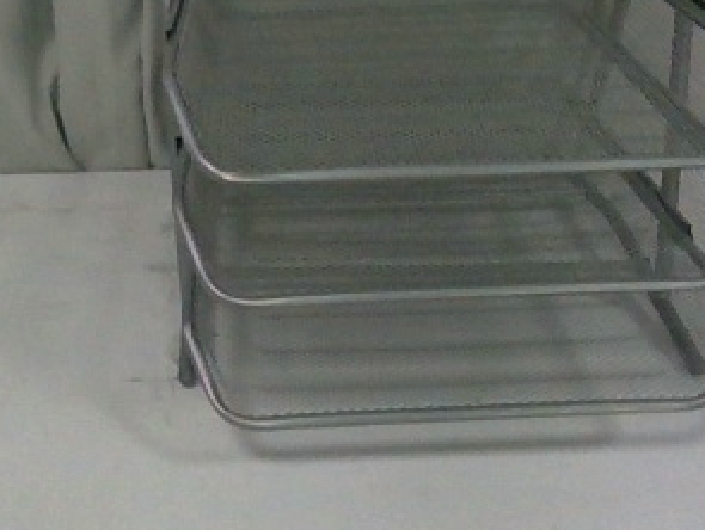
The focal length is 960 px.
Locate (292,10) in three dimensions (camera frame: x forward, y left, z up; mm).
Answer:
(720, 46, 193)

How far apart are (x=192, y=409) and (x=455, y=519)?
0.498 feet

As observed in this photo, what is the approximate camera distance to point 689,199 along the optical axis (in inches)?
19.51

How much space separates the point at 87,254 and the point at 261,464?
9.41 inches

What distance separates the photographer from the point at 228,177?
15.34 inches

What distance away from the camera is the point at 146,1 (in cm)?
65.1

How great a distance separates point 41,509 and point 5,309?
0.591 ft

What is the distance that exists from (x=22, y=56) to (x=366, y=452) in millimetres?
398

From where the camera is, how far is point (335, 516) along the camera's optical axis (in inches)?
17.83

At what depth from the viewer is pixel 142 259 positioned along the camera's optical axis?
638mm

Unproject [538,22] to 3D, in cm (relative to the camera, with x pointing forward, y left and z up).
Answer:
(74.7, -14.1, 18.6)

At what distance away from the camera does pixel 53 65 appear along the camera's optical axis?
68.4 cm

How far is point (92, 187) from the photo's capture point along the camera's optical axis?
72.4cm

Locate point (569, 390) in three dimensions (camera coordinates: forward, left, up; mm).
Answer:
(538, -117, -68)

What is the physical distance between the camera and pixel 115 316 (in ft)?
1.906

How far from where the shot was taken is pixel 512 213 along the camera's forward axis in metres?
0.693
